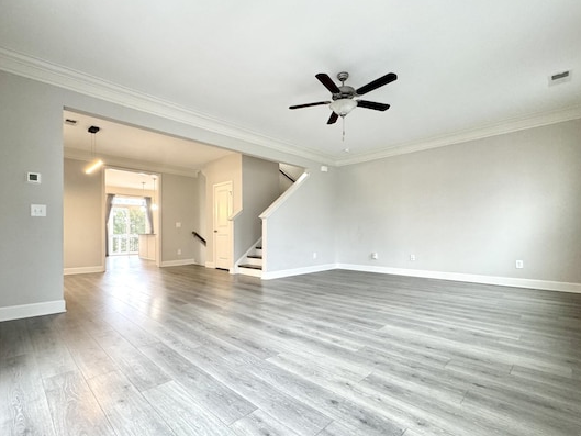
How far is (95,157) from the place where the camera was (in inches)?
250

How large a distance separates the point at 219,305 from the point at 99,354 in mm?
1575

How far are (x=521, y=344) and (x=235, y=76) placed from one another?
385 centimetres

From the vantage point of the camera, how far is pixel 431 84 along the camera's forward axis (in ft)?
12.3

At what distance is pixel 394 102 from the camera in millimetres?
4269

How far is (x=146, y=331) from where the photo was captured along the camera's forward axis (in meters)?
2.49

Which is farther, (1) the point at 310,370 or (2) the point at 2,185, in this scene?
(2) the point at 2,185

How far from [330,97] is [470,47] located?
1.60 metres

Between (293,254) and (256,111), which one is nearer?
(256,111)

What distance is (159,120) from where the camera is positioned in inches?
156

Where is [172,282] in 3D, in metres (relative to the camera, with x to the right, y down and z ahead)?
(-2.21, 1.22, 5.04)

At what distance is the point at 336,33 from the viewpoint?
275 centimetres

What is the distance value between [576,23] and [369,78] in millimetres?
1754

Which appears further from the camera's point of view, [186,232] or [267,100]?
[186,232]

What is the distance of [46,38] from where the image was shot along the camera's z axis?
263cm

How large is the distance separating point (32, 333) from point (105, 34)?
9.30 ft

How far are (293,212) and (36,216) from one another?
4315mm

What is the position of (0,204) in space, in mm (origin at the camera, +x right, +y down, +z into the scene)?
(-2968, -131, 2674)

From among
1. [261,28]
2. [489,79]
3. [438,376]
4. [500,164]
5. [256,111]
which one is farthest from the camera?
[500,164]

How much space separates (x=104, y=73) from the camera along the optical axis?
321cm

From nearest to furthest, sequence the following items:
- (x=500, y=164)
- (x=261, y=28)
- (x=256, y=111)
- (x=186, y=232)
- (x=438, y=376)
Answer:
(x=438, y=376), (x=261, y=28), (x=256, y=111), (x=500, y=164), (x=186, y=232)

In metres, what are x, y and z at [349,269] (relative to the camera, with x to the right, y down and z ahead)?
(1.42, 1.29, 6.98)

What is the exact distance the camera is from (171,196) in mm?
7729
